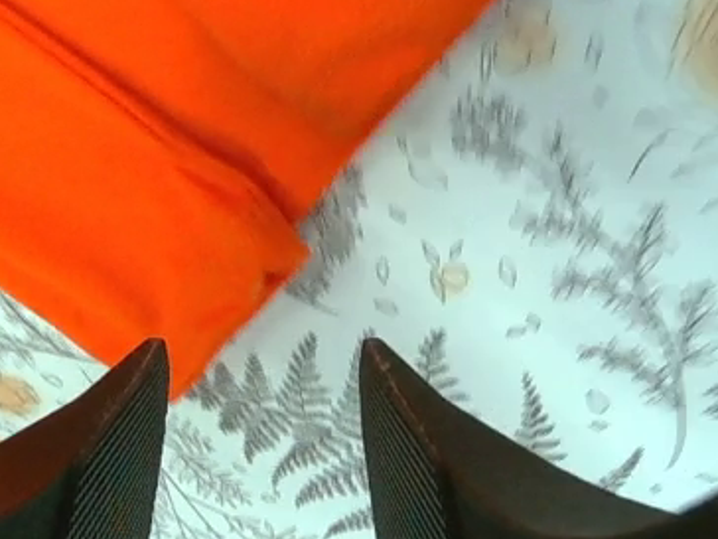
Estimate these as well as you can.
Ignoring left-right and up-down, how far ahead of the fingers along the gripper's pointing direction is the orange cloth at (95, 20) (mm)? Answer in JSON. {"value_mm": 87}
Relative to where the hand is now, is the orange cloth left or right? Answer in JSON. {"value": "left"}
